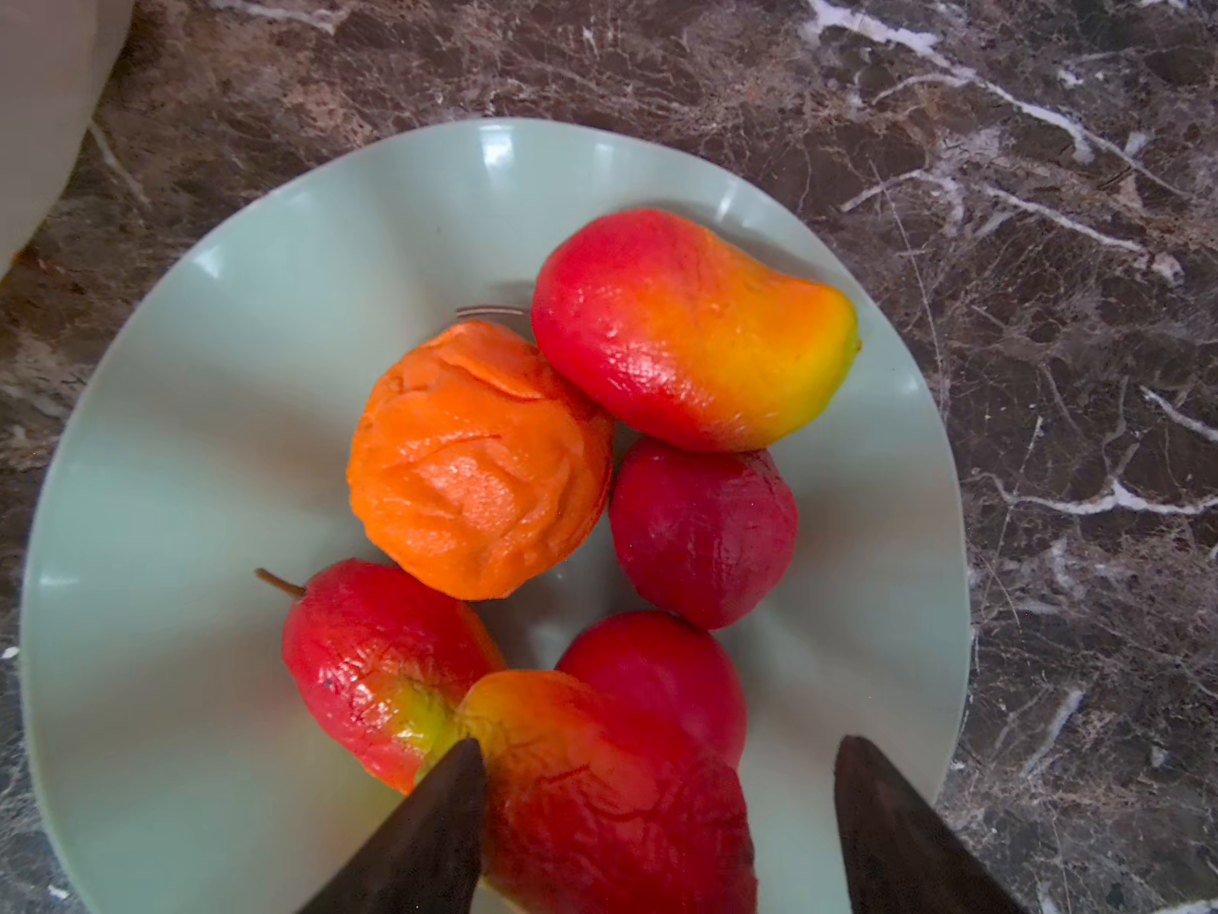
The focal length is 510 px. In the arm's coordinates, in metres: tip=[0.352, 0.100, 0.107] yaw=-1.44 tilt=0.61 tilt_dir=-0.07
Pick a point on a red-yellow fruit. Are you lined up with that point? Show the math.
Red-yellow fruit: at (606, 791)
Where the gripper would land if lowered vertically: (661, 761)
Error right in the image ≈ -0.010 m
Error up in the image ≈ -0.001 m
Image right, in the arm's axes = (cos(yaw), sin(yaw)) = (cos(-1.44), sin(-1.44)) = (0.130, -0.991)
Image up, in the arm's axes = (-sin(yaw), cos(yaw)) = (0.991, 0.130)
Move = error right × image right + error up × image up = -0.010 × (0.130, -0.991) + (-0.001) × (0.991, 0.130) = (-0.002, 0.010) m
New position = tip + move = (0.352, 0.100) + (-0.002, 0.010) = (0.350, 0.110) m
Distance to move = √((-0.002)² + 0.010²) = 0.010 m
Lined up (within 0.02 m)? 0.010 < 0.02, so yes
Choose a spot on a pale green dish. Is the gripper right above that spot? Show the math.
Pale green dish: at (170, 474)
Where the gripper would land if lowered vertically: (661, 761)
Error right in the image ≈ -0.117 m
Error up in the image ≈ 0.052 m
Image right, in the arm's axes = (cos(yaw), sin(yaw)) = (cos(-1.44), sin(-1.44)) = (0.130, -0.991)
Image up, in the arm's axes = (-sin(yaw), cos(yaw)) = (0.991, 0.130)
Move = error right × image right + error up × image up = -0.117 × (0.130, -0.991) + 0.052 × (0.991, 0.130) = (0.036, 0.123) m
New position = tip + move = (0.352, 0.100) + (0.036, 0.123) = (0.388, 0.223) m
Distance to move = √(0.036² + 0.123²) = 0.128 m
Lined up (within 0.02 m)? 0.128 ≥ 0.02, so no
